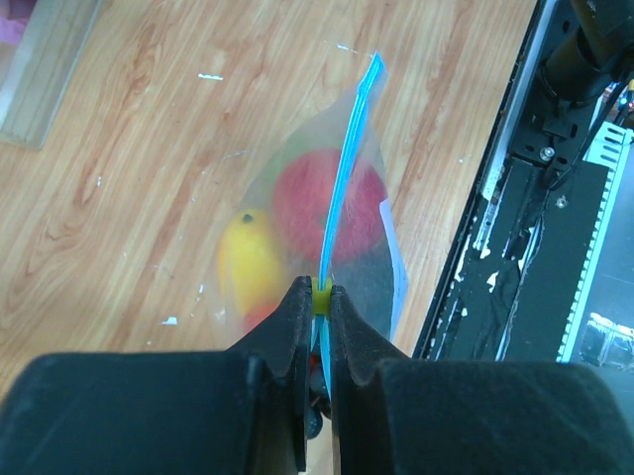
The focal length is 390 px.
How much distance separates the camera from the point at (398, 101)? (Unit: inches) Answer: 15.8 in
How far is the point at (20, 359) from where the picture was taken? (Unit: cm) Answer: 36.0 cm
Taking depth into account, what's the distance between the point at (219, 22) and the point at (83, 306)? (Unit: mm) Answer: 324 mm
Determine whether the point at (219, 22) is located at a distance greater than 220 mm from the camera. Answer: yes
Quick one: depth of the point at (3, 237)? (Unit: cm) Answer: 37.6 cm
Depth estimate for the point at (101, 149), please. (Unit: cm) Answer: 39.0 cm
